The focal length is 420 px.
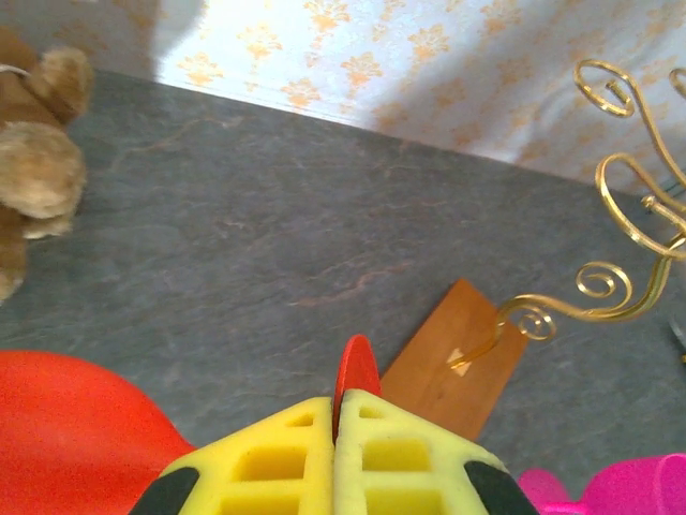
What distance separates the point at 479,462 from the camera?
0.062 m

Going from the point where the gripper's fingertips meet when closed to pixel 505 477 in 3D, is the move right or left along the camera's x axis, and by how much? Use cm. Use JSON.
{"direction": "right", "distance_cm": 2.2}

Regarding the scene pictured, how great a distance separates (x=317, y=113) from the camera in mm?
651

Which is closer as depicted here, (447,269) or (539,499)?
(539,499)

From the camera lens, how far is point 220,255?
0.483 m

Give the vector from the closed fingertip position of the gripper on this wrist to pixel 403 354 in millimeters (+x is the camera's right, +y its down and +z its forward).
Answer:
(73, 74, 383)

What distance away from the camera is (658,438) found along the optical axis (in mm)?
570

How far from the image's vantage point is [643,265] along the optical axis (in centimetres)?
75.9

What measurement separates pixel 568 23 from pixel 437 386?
0.500m

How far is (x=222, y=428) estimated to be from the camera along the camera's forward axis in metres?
0.395

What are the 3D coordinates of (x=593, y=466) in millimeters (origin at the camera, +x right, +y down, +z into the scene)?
(313, 254, 512)

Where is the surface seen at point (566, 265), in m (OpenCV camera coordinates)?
(0.373, 0.011, 0.684)

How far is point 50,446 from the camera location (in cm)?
11.2

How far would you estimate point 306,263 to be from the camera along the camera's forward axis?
517 millimetres

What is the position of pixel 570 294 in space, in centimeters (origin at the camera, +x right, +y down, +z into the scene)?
(36.3, 5.6, 65.3)

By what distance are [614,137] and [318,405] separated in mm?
857

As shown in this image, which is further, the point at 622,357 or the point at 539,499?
the point at 622,357

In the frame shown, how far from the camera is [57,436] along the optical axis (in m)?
0.114

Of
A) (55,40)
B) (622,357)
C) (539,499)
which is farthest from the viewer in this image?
(622,357)

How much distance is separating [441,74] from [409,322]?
35.9cm

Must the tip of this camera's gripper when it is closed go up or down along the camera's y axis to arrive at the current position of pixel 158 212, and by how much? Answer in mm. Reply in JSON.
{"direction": "up", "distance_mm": 87}

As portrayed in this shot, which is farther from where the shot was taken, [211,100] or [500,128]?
[500,128]

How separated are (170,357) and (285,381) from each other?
0.382 feet

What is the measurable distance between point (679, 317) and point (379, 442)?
2.860 ft

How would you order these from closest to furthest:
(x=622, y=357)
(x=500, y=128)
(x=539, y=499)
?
1. (x=539, y=499)
2. (x=622, y=357)
3. (x=500, y=128)

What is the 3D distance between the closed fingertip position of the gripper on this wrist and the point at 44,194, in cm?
30.3

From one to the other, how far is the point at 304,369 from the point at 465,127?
483 millimetres
